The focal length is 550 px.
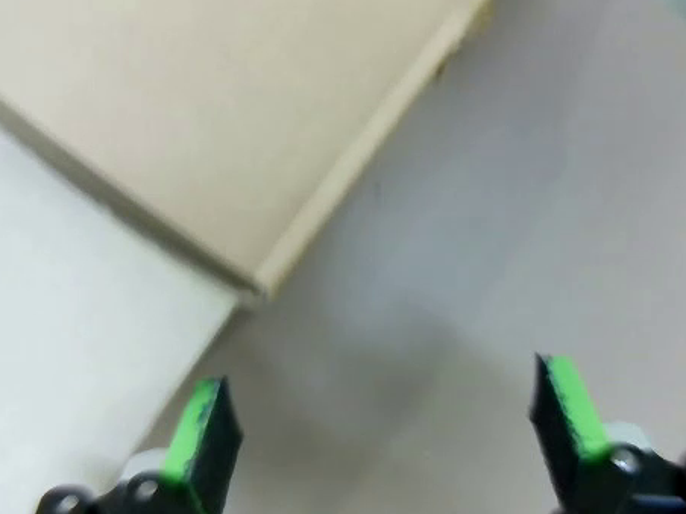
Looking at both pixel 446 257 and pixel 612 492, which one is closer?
pixel 612 492

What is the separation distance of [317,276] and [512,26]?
0.158 m

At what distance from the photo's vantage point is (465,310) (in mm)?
239

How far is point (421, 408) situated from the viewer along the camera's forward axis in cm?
23.4

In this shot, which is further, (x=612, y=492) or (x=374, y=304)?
(x=374, y=304)

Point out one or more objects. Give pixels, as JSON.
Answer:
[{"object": "box wall", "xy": [225, 59]}]

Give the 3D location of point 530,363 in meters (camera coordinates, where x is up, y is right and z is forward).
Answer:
(-0.047, 0.084, 0.235)

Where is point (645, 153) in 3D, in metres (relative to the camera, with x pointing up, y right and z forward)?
(0.051, 0.150, 0.245)

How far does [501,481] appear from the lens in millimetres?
229

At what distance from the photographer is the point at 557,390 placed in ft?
0.383

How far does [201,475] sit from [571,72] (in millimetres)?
246

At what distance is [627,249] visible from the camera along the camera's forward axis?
0.239 metres

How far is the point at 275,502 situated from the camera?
0.761ft

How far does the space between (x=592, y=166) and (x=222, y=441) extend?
0.210 metres

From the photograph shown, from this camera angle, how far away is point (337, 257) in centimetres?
24.3

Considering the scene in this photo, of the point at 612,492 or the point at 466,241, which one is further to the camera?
the point at 466,241

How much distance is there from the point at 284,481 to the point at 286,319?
0.073m

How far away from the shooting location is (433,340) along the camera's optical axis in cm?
23.7
